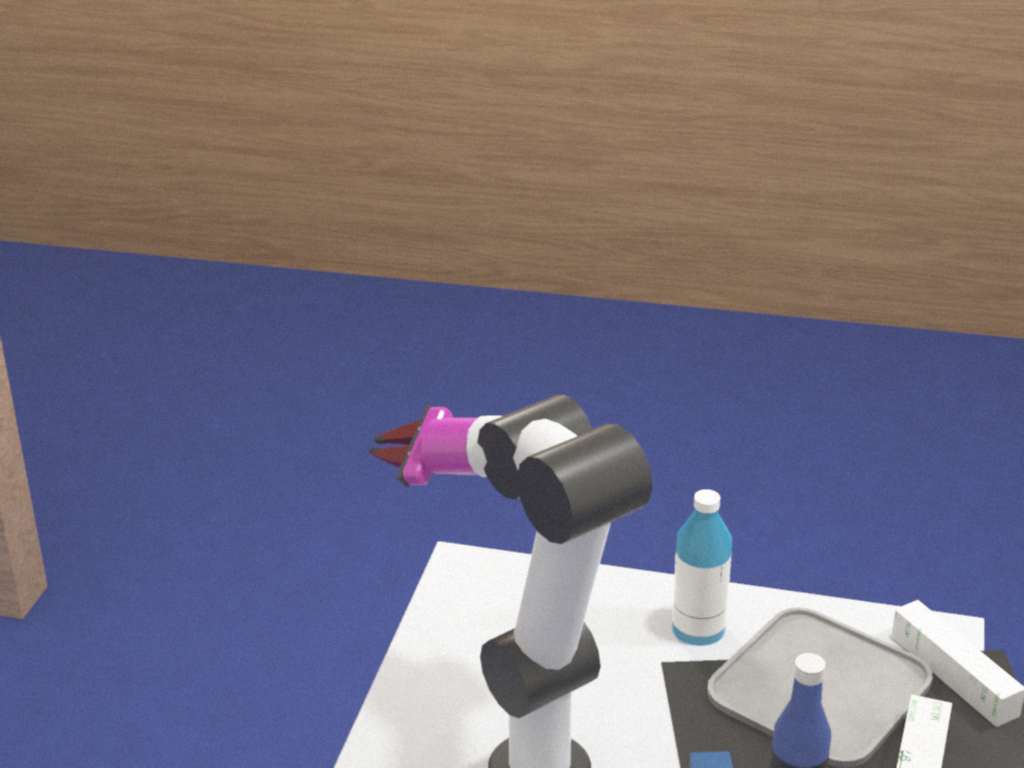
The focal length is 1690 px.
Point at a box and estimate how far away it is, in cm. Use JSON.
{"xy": [958, 663], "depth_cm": 200.7}
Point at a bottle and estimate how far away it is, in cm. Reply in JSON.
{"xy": [803, 720], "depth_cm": 174.3}
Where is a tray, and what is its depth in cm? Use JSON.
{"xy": [851, 682], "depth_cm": 203.9}
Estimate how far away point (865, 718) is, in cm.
198.5
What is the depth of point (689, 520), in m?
2.045
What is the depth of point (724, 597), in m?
2.081
